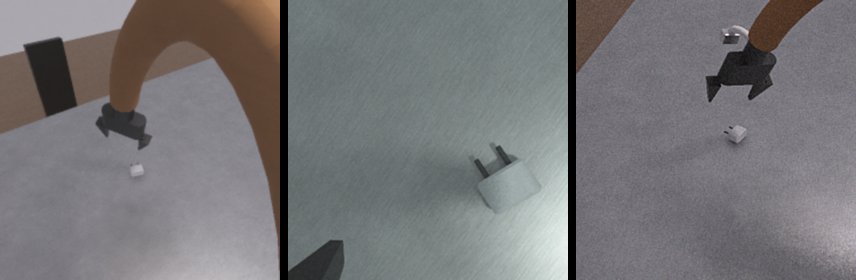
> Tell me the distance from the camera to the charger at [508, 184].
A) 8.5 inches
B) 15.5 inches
A
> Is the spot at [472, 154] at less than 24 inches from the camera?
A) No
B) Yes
B
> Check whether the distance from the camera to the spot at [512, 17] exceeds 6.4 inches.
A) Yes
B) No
A
